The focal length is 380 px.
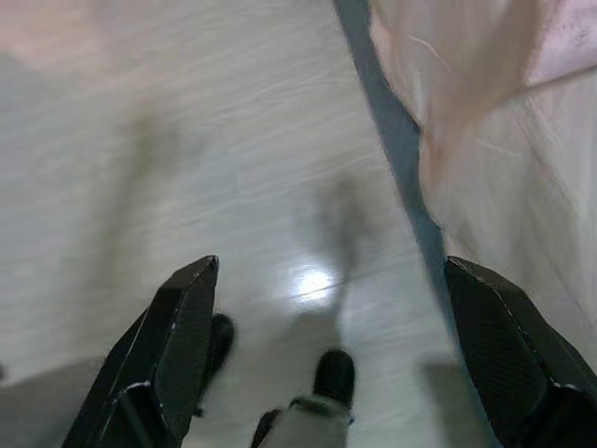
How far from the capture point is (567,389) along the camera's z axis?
65mm

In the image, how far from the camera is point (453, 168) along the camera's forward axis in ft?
1.081

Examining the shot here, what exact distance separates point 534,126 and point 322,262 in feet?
1.529

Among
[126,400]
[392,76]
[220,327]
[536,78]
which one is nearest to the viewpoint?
[126,400]

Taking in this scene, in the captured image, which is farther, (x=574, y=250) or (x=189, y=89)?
(x=189, y=89)

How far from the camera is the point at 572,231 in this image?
22.4cm

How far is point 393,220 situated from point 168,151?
460mm

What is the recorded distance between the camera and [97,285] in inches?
30.33

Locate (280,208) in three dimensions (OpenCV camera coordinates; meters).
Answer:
(-0.036, -0.015, 0.669)

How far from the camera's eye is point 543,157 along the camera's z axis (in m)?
0.221

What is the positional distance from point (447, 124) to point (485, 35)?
0.092m

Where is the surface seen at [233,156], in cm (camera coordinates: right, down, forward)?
(-12.5, -11.3, 70.3)

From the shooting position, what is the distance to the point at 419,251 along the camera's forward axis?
2.094 feet

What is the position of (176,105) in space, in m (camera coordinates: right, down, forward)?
(-0.254, -0.227, 0.769)

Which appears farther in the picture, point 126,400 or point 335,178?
point 335,178

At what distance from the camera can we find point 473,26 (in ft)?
0.852

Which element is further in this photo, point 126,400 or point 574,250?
point 574,250

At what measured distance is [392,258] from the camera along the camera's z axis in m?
0.640

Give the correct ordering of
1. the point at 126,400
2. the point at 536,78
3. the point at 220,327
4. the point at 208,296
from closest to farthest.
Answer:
the point at 126,400 → the point at 208,296 → the point at 536,78 → the point at 220,327

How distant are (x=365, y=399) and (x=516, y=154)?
0.517 meters

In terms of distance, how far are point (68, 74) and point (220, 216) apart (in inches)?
18.54

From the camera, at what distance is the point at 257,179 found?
0.679 meters

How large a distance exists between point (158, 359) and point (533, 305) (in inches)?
3.08
